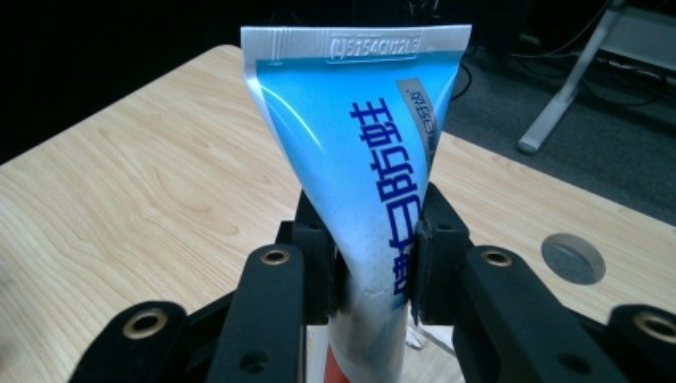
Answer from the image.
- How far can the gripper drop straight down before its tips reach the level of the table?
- The drop is 7 in.
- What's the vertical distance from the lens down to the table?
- It's 11 in up.
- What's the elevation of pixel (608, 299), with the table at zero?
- It's 0 in up.
